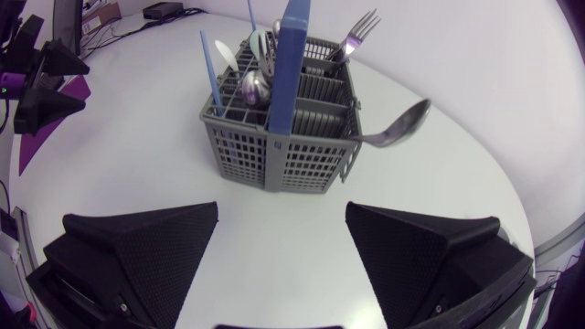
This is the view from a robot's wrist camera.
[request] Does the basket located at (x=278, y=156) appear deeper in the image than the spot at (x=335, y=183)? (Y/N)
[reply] N
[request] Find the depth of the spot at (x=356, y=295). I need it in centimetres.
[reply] 19.6
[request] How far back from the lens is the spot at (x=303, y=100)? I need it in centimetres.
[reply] 22.0
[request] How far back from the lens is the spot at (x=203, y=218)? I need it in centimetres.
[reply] 8.5
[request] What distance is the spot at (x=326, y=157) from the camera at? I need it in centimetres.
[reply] 20.0
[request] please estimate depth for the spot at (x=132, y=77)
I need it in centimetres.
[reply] 39.9
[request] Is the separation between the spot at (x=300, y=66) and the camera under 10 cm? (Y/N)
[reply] N
